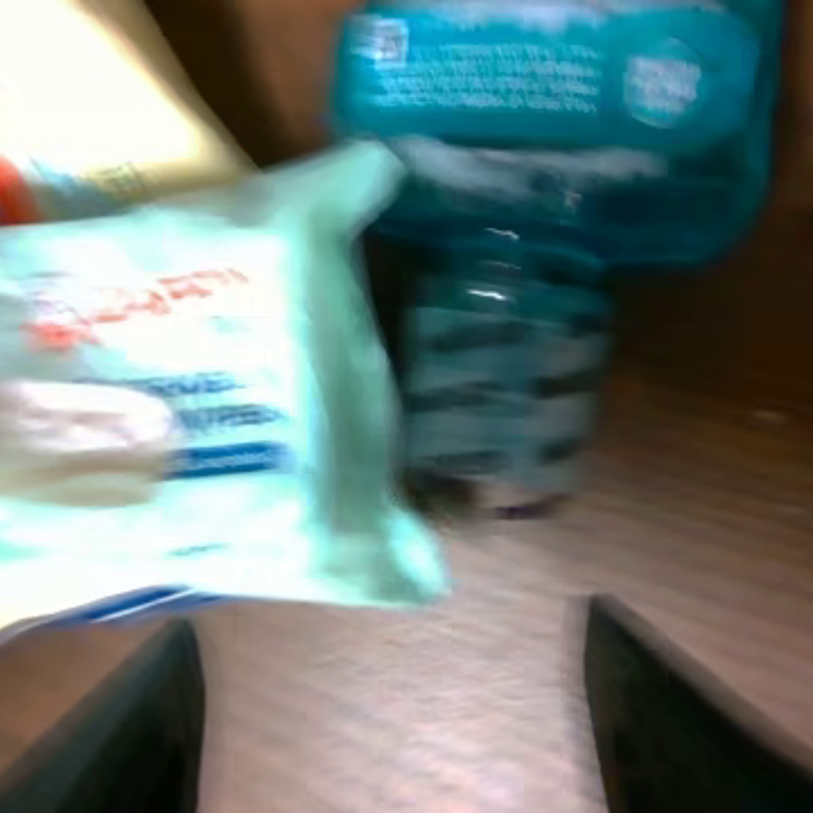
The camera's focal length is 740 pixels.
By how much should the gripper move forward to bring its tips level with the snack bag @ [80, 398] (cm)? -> Close to 4.0 cm.
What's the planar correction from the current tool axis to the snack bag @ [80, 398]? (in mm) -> Move 49 mm left and 21 mm up.
